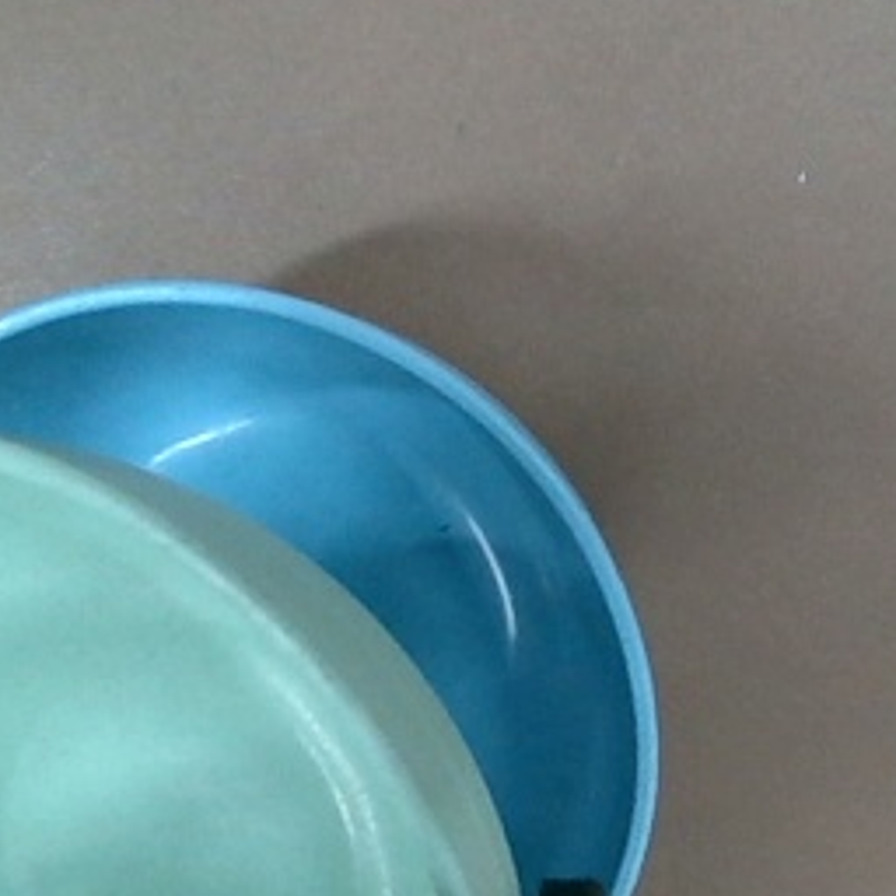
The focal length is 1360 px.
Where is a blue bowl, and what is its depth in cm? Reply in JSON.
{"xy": [302, 418], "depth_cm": 23.0}
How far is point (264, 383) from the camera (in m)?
0.226
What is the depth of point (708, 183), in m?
0.228
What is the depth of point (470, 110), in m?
0.229
